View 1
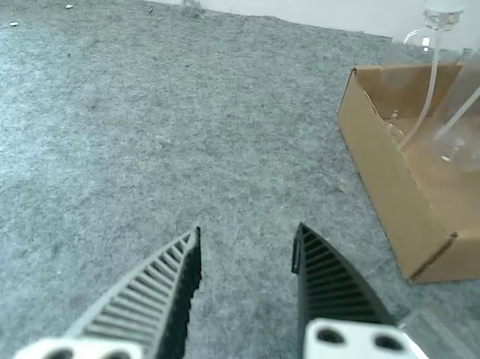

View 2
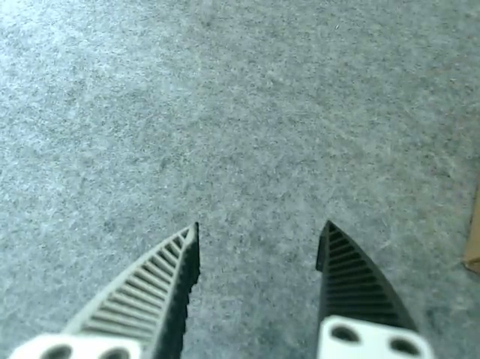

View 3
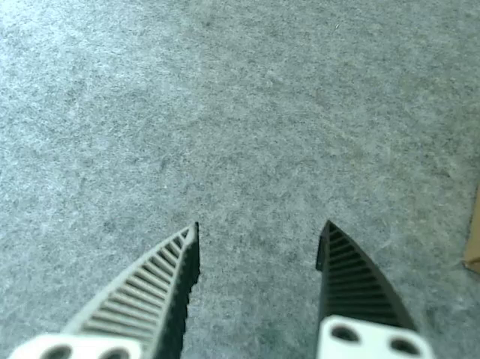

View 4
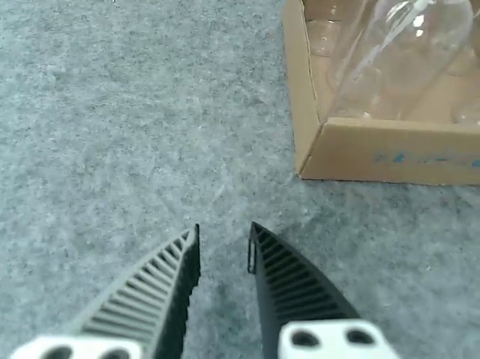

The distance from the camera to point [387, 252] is 17 centimeters.
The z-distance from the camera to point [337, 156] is 16 centimeters.
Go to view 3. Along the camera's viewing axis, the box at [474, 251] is 19 centimeters out.
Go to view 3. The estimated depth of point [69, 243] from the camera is 18 centimeters.
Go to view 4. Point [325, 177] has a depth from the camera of 18 centimeters.
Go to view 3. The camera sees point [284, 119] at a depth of 21 centimeters.
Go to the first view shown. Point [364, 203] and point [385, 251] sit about 4 centimeters from each other.
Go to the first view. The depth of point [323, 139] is 29 centimeters.
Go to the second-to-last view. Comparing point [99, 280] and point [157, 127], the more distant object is point [157, 127].
